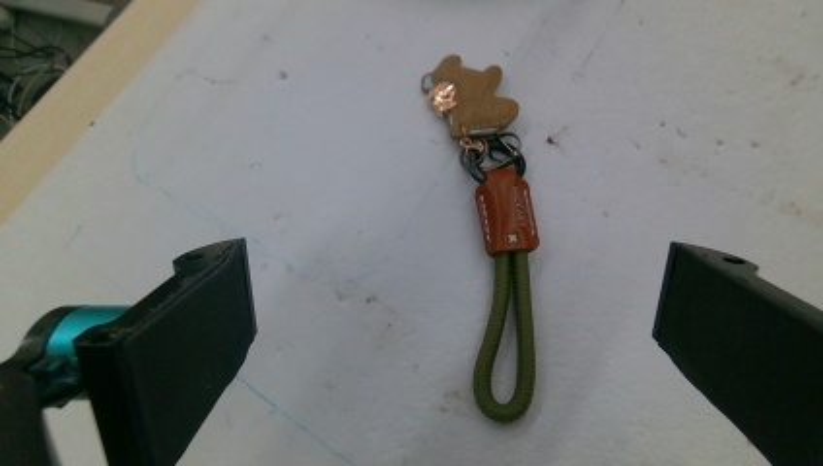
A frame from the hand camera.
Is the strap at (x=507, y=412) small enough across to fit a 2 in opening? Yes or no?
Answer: yes
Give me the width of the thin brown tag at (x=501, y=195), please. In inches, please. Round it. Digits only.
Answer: 1
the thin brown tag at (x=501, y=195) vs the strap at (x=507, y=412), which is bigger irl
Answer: strap
